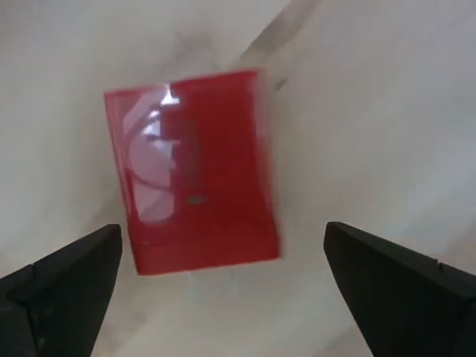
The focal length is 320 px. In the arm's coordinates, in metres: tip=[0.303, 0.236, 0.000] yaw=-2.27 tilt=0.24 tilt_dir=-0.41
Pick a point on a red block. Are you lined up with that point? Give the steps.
Red block: pixel (195, 170)
Spot straight below the gripper: (228, 237)
Error right in the picture ≈ -0.010 m
Error up in the picture ≈ 0.024 m
Picture right, in the arm's axes = (cos(yaw), sin(yaw)) = (cos(-2.27), sin(-2.27)) = (-0.644, -0.765)
Picture up, in the arm's axes = (-sin(yaw), cos(yaw)) = (0.765, -0.644)
Move = error right * picture right + error up * picture up = -0.010 * (-0.644, -0.765) + 0.024 * (0.765, -0.644) = (0.025, -0.008) m
Target = tip + move = (0.303, 0.236) + (0.025, -0.008) = (0.328, 0.228) m
Length of the move = sqrt(0.025^2 + (-0.008)^2) = 0.026 m
Lined up (within 0.02 m)? 0.026 >= 0.02, so no
